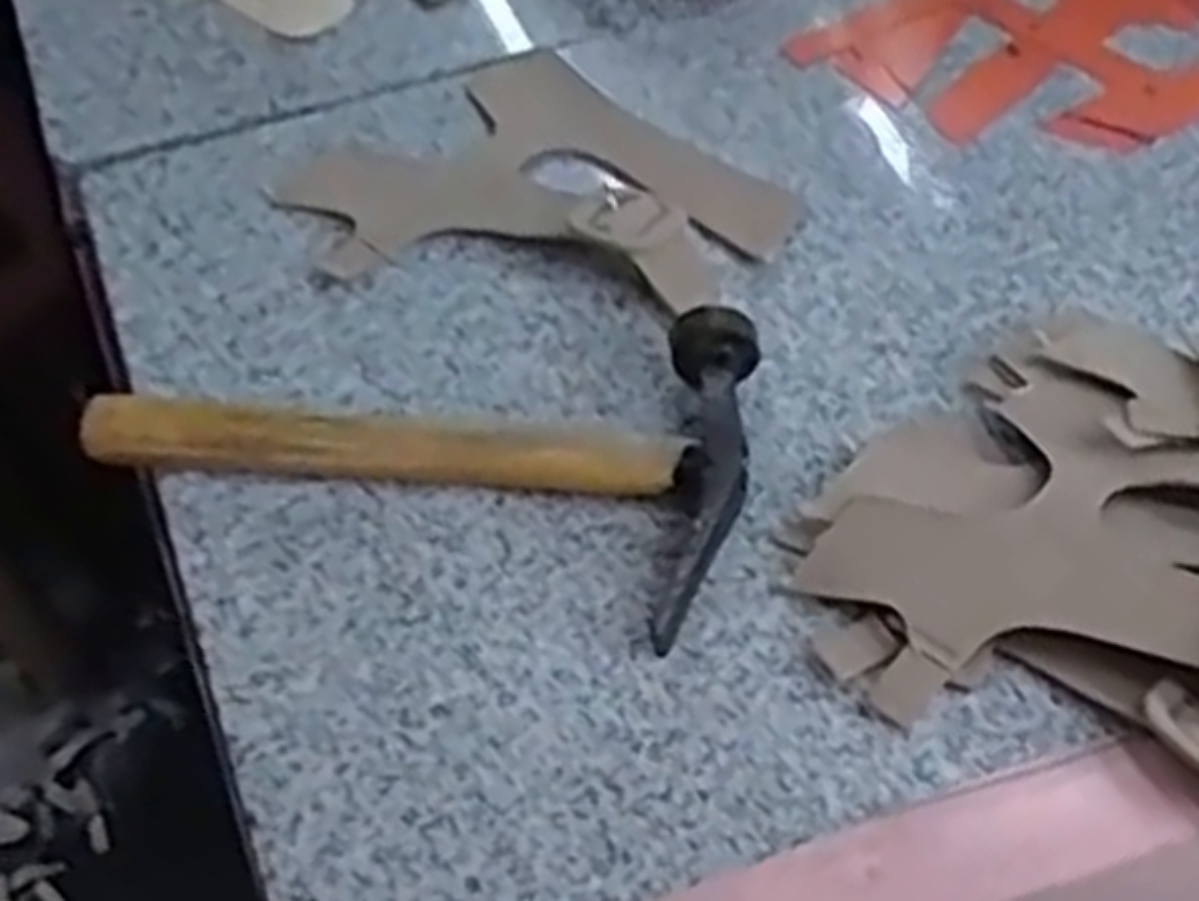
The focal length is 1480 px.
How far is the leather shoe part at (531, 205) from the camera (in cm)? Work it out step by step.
Edge pixels: (288, 172), (798, 225)
True span ≈ 21.5 cm
Span in pixels = √((798 - 288)² + (225 - 172)²) = 513 px
Distance = focal length × true span / span in pixels = 1480 × 21.5 / 513 = 62.0 cm
